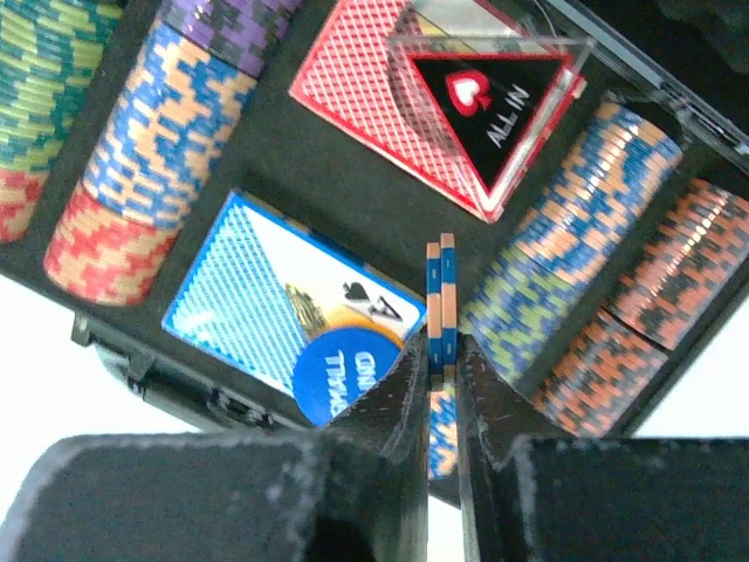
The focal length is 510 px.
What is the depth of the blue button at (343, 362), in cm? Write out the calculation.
Physical span ≈ 4.5 cm
Opposite edges: (298, 402), (377, 333)
Span in pixels = sqrt((377 - 298)^2 + (402 - 333)^2) = 105 px
Distance = focal length * physical span / span in pixels = 510 * 4.5 / 105 = 21.9 cm
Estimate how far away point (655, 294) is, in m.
0.208
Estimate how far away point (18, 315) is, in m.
0.261
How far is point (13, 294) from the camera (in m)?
0.258
